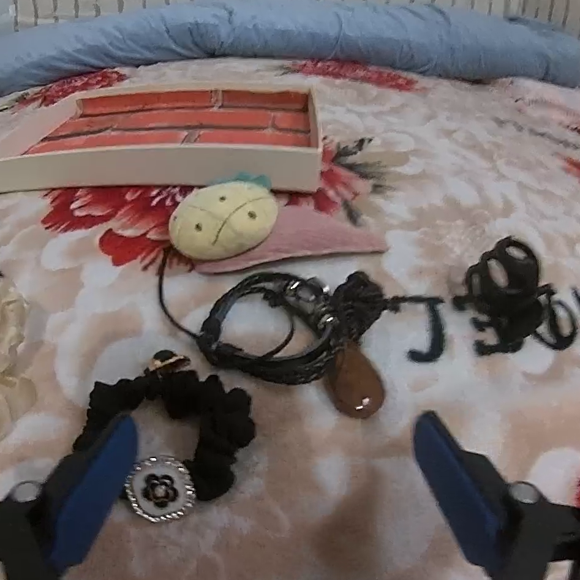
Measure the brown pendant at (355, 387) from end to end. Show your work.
Real size ≈ 2.9 cm
Opposite edges: (334, 359), (374, 413)
Size in the image = √((374 - 334)² + (413 - 359)²) = 67 px
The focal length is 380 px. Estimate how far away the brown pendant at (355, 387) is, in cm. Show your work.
Distance = focal length × real size / size in the image = 380 × 2.9 / 67 = 16.4 cm
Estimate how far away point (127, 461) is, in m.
0.099
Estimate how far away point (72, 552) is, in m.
0.061
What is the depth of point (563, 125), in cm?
61.7
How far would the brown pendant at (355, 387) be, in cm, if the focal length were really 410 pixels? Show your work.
Distance = focal length × real size / size in the image = 410 × 2.9 / 67 = 17.7 cm
